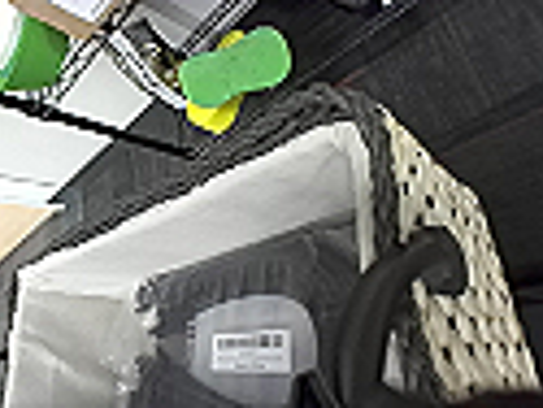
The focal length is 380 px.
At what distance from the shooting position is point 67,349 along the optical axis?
357mm

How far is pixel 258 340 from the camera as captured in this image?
277 mm

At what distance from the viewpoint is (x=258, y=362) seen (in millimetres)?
274

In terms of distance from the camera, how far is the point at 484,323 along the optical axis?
157mm

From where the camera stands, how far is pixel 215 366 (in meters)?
0.30

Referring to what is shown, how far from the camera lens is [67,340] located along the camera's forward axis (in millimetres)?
357

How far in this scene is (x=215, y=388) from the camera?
0.30 metres

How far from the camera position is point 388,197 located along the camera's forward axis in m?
0.14

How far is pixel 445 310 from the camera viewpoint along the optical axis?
0.13 metres

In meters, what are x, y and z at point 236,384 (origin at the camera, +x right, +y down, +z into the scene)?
(-0.026, 0.135, 0.282)

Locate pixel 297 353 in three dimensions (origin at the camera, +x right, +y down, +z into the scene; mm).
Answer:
(18, 101, 255)
